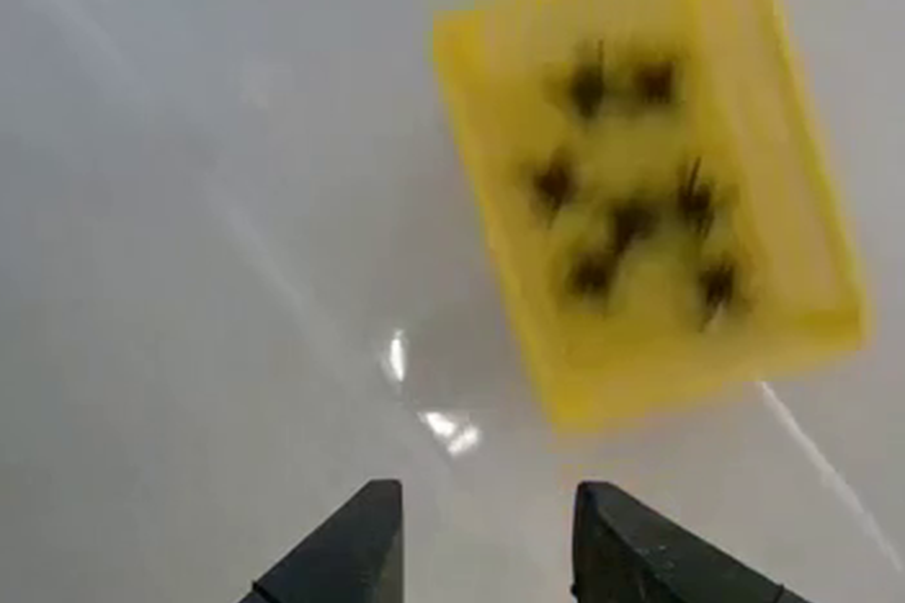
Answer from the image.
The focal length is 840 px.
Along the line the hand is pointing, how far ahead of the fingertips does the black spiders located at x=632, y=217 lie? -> 0.241 m.
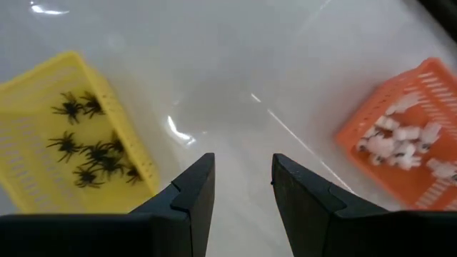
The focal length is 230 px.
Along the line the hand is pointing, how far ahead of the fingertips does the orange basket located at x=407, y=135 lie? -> 0.130 m.
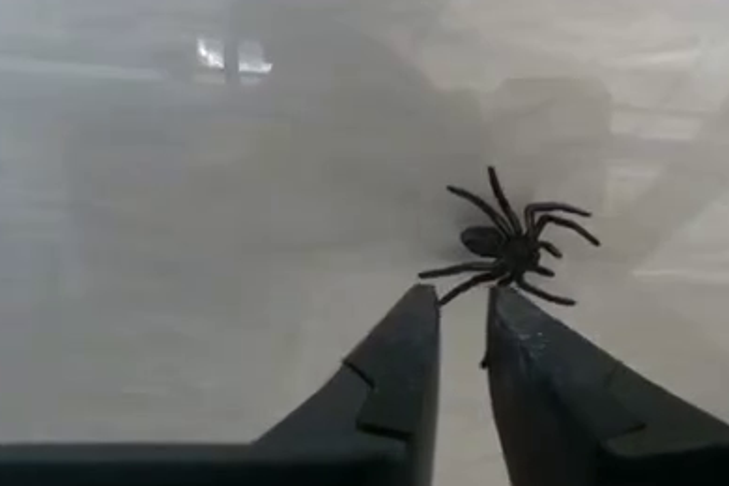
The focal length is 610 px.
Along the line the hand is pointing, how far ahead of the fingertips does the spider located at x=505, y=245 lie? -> 0.019 m.
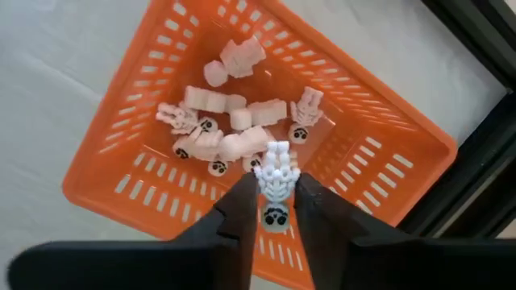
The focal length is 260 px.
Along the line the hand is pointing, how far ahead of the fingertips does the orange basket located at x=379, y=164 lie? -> 0.050 m.
